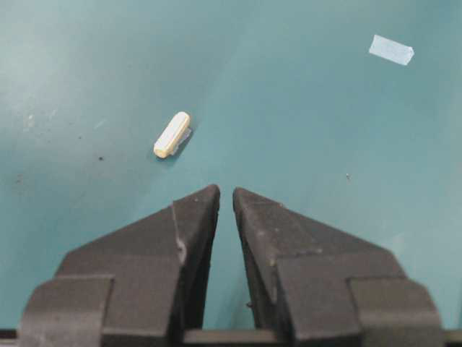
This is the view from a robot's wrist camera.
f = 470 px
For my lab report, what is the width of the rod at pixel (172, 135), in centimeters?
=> Approximately 1.1 centimeters
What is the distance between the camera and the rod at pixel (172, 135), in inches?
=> Approximately 8.3 inches
